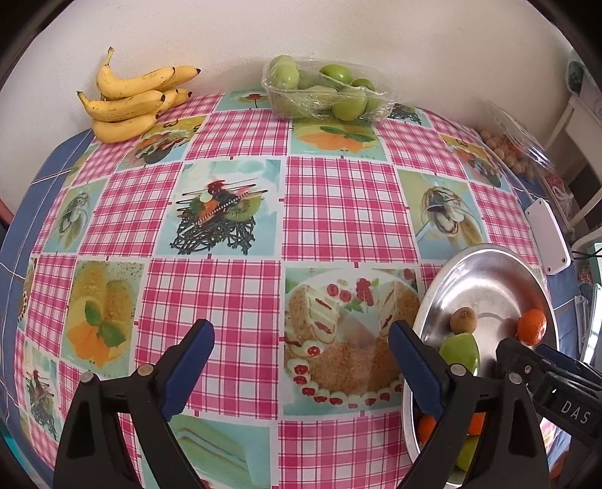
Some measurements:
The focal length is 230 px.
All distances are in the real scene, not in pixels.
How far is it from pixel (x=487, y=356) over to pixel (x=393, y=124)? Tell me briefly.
33.9 cm or so.

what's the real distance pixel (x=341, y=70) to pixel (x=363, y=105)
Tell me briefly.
7.2 cm

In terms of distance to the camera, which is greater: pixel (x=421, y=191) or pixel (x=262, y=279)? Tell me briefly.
The farther one is pixel (x=421, y=191).

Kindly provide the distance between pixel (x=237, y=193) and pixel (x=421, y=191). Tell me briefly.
Somewhere around 20.1 cm.

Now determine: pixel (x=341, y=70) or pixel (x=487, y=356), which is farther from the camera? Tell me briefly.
Farther: pixel (x=341, y=70)

